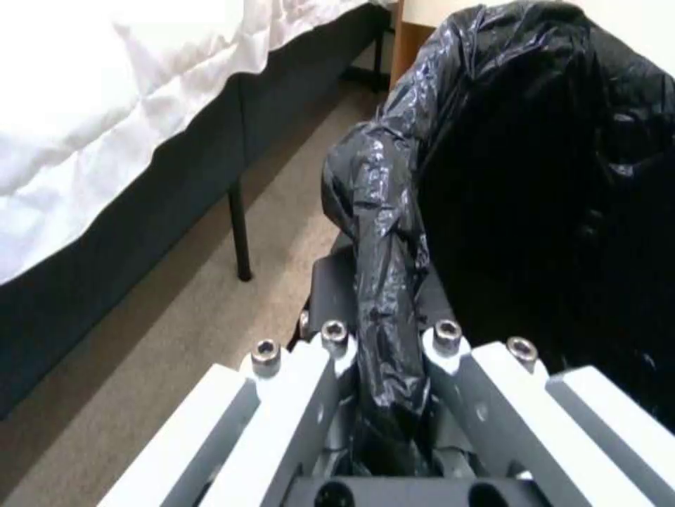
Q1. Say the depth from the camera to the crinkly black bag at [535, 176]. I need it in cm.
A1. Estimated at 18.7 centimetres.

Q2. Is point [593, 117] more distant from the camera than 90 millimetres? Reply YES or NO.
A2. YES

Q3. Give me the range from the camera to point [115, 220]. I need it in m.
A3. Roughly 0.354 metres.

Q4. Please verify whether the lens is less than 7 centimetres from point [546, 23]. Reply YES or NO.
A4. NO

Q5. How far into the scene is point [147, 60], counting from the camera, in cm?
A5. Roughly 27.8 centimetres.

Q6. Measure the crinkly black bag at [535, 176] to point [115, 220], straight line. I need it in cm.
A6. ~37.7 centimetres

